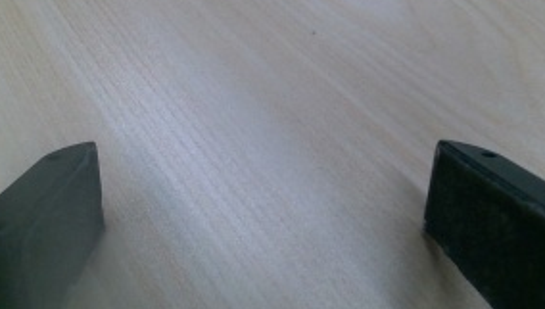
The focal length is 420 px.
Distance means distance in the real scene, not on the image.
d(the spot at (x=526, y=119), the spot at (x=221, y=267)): 0.095 metres
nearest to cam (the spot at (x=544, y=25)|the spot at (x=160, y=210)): The spot at (x=160, y=210)
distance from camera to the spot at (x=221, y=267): 0.098 metres
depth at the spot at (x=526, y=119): 0.125 metres
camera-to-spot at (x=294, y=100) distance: 0.121 metres
